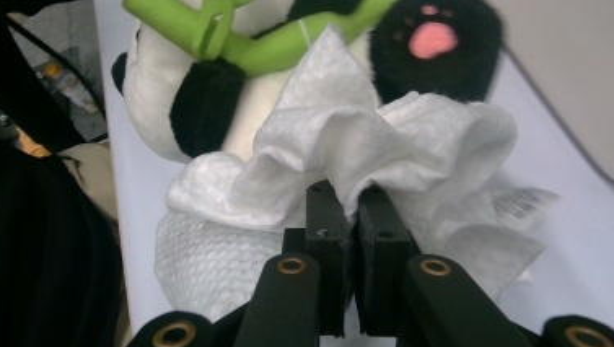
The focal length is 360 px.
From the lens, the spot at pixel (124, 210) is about 25.9 cm away.
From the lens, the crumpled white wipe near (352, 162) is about 8.9 cm away.
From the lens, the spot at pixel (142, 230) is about 24.9 cm away.
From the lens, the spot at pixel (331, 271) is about 7.5 cm away.
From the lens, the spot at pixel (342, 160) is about 8.9 cm away.
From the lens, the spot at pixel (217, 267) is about 9.6 cm away.
